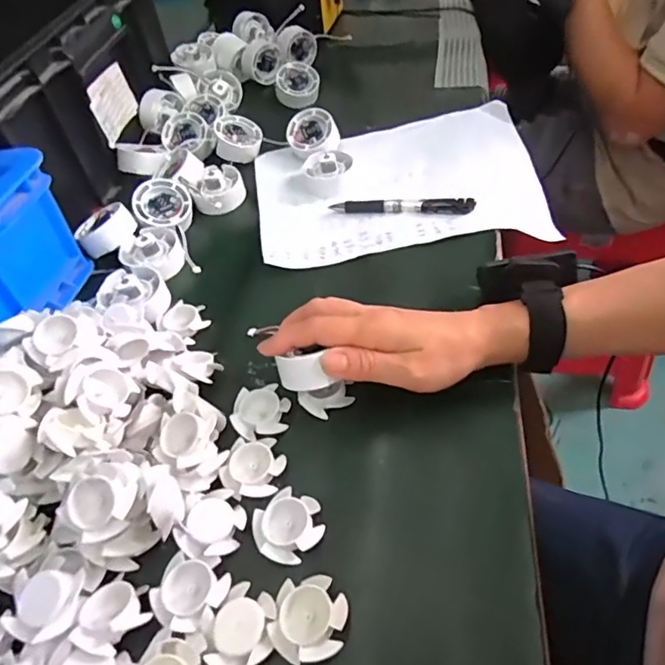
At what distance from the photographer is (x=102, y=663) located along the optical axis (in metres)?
0.296

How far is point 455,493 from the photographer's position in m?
0.356

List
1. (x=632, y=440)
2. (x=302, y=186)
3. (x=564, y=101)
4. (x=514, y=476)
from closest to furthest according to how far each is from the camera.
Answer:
1. (x=514, y=476)
2. (x=302, y=186)
3. (x=564, y=101)
4. (x=632, y=440)

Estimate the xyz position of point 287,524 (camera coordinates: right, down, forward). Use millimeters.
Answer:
(-26, 115, 337)

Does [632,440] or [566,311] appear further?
[632,440]

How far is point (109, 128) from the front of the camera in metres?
0.586

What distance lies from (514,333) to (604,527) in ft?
0.857

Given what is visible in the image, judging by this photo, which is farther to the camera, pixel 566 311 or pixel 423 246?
pixel 423 246

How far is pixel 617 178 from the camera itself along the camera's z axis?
0.756 meters

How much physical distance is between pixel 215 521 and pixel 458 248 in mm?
297

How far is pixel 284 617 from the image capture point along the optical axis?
0.977 ft

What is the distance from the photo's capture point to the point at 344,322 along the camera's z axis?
358mm

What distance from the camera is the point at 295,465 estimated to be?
0.365 metres

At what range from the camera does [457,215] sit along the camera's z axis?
1.636 feet

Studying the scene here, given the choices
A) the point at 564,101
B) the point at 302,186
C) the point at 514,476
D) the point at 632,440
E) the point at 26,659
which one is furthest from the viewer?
the point at 632,440

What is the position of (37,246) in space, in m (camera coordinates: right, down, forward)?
(-0.257, -0.076, 0.487)

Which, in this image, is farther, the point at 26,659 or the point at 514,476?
the point at 514,476

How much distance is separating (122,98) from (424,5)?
52.8 cm

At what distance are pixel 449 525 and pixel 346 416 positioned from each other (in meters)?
0.097

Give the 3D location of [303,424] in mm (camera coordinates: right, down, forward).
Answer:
(-20, 63, 383)

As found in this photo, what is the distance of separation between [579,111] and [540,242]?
410 mm

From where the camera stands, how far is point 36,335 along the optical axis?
369 mm

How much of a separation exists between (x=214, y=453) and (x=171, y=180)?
1.019 ft
